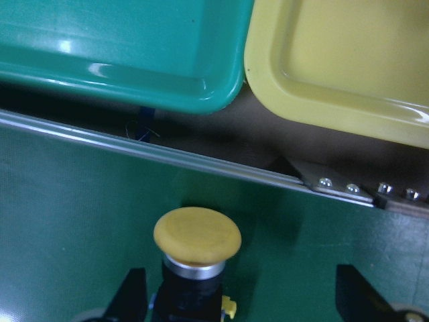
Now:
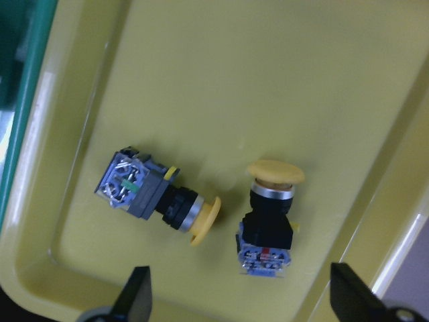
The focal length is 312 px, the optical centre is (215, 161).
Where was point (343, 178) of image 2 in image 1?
out of view
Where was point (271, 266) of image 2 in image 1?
out of view
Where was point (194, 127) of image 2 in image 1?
out of view
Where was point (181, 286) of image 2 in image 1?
out of view
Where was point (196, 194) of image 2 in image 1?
out of view
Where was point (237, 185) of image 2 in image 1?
out of view
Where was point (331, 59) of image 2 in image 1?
out of view
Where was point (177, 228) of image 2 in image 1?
out of view
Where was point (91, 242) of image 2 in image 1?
[330, 42]
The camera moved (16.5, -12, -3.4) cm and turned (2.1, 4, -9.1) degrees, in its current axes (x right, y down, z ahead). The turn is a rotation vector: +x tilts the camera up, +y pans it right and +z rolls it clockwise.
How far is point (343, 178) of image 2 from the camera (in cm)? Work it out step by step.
Same point in image 1: out of view, so can't triangulate
Depth by eye ~ 22.8 cm
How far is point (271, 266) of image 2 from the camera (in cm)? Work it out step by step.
Same point in image 1: out of view, so can't triangulate
Depth by eye ~ 21.2 cm
